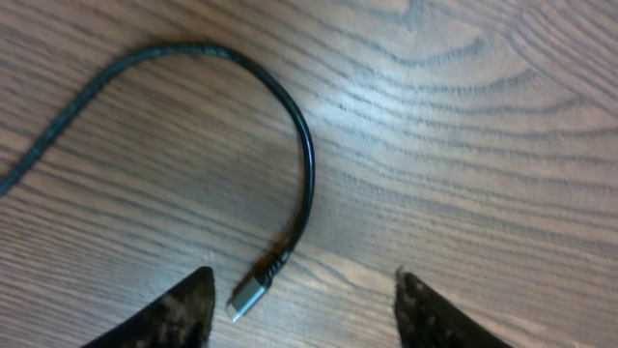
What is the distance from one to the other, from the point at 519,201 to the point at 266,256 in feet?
0.448

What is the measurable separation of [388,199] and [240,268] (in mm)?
82

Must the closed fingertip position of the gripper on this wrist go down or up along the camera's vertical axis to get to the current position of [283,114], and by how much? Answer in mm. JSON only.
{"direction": "up", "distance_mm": 61}

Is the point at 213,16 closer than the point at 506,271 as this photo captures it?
Yes

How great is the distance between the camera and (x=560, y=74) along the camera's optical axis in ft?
0.490

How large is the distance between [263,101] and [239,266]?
0.269 feet

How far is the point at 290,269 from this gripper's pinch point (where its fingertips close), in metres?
0.069

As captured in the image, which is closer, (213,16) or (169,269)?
(213,16)

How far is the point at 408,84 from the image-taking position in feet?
0.470

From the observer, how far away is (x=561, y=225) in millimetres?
172

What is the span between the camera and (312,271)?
6.43 inches

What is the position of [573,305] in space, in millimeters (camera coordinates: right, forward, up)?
(158, 187, -79)

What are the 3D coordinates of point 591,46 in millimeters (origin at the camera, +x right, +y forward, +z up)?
(133, 147, 61)

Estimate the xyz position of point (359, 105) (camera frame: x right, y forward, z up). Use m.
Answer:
(0.023, 0.144, 0.031)

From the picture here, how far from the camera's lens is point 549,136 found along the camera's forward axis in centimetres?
15.7

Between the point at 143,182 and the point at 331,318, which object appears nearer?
the point at 143,182

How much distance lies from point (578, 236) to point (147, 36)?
0.791 ft

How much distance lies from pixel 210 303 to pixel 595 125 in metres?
0.197

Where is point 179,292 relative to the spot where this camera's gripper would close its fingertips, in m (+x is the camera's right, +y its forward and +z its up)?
(-0.030, -0.021, 0.006)

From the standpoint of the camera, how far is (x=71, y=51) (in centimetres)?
12.7

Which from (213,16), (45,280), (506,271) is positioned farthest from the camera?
(506,271)

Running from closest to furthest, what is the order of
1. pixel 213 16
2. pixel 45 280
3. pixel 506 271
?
pixel 213 16 < pixel 45 280 < pixel 506 271

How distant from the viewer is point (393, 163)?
152 millimetres

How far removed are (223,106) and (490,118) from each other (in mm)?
126

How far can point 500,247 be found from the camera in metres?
0.171

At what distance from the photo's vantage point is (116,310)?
15.8cm

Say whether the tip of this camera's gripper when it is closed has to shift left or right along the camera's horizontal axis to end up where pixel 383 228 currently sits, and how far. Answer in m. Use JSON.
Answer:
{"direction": "right", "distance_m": 0.039}
